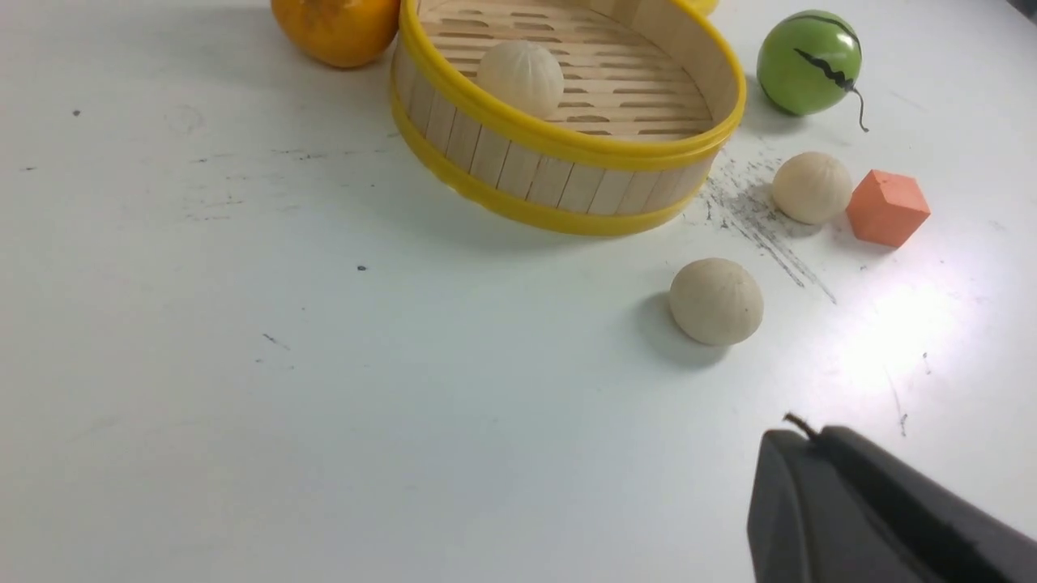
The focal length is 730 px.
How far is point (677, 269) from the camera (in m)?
0.449
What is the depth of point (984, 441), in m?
0.427
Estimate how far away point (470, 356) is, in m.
0.368
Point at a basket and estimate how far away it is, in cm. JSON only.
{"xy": [595, 171], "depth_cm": 40.7}
